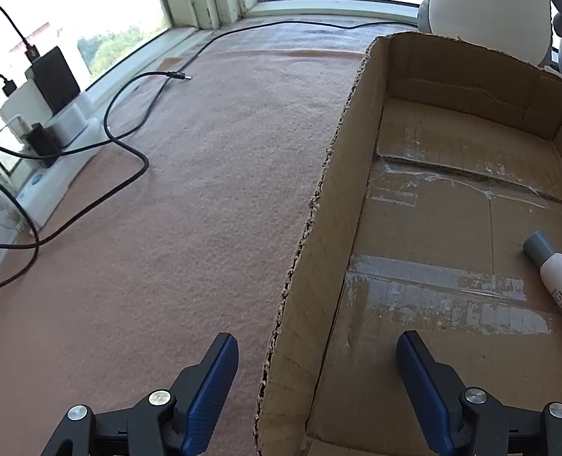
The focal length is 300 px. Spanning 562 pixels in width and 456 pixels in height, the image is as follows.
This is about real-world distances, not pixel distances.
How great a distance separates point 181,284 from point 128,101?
284 mm

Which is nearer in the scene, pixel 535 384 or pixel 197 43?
pixel 535 384

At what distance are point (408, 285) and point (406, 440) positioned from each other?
0.235 feet

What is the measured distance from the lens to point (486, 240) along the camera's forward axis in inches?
5.35

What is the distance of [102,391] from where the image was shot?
0.423 ft

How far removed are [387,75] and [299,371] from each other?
0.709 feet

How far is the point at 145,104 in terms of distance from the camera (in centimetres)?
29.8

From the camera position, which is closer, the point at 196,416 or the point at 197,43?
the point at 196,416

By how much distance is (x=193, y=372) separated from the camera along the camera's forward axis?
8.8 centimetres

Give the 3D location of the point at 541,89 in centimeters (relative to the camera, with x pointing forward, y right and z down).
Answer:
(14.8, 19.1, -11.5)

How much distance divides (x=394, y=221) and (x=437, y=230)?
24 mm

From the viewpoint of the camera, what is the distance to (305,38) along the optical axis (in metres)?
0.341

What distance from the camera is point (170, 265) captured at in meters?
0.167

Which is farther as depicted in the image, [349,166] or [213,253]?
[213,253]

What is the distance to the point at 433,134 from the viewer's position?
185 mm

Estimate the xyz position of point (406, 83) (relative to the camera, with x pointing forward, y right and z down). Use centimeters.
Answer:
(20.6, 9.5, -11.8)

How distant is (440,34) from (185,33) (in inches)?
15.02

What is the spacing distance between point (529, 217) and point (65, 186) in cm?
37.0

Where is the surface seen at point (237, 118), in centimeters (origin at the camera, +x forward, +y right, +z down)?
(24.0, -3.8, -9.2)

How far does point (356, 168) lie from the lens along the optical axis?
0.139m

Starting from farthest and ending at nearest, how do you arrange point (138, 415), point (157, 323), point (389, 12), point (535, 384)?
point (389, 12)
point (157, 323)
point (535, 384)
point (138, 415)

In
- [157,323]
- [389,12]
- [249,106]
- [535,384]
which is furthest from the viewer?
[389,12]

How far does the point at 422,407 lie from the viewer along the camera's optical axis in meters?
0.075
